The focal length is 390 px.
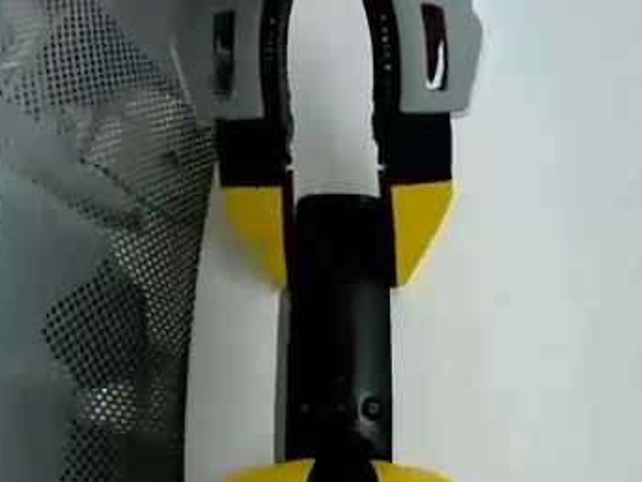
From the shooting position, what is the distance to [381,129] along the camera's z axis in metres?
0.12

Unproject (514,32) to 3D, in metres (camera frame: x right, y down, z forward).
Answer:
(0.141, -0.162, 0.242)

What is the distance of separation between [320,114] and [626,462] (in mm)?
232

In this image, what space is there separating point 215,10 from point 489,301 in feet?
0.49

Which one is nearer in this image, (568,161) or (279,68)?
(279,68)

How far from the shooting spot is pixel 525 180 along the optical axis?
181 mm

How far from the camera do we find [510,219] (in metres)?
0.17

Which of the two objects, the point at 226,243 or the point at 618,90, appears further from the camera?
the point at 618,90

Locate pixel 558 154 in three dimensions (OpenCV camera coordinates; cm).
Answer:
(13.1, -5.2, 18.8)

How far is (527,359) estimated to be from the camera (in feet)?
0.47

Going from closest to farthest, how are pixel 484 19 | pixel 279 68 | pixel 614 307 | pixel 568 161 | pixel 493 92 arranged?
pixel 279 68
pixel 614 307
pixel 568 161
pixel 493 92
pixel 484 19

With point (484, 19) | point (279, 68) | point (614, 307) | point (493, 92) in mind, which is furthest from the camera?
point (484, 19)

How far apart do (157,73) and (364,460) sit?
0.22 metres

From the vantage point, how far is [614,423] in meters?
0.12

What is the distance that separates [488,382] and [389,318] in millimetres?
49

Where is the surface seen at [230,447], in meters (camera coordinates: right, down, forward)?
(-0.036, 0.079, 0.135)

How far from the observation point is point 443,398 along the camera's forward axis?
139 mm

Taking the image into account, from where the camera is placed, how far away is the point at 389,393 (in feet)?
0.45

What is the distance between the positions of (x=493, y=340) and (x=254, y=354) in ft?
0.32

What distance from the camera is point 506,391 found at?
137 mm

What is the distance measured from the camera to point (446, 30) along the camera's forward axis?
0.10 meters

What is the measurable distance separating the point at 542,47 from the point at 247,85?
0.24 metres

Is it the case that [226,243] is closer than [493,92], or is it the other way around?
[226,243]
